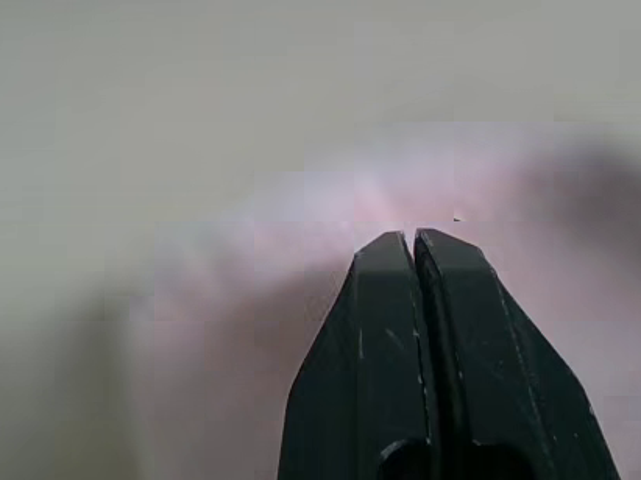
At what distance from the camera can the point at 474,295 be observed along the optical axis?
0.235ft

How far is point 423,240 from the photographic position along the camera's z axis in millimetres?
86

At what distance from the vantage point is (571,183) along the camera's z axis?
0.22m

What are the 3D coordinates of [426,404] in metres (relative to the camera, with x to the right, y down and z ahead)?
(0.011, 0.017, 0.063)

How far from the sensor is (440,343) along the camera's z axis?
68 millimetres

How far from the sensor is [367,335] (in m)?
0.07

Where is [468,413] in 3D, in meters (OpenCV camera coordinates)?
(0.014, 0.017, 0.060)

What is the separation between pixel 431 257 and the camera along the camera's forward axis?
0.08 metres

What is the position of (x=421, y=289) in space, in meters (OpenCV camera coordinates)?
(0.013, 0.006, 0.079)

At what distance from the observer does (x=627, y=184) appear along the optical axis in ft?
0.71

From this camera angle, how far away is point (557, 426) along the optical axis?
0.198 ft

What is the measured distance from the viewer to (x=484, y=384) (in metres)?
0.06
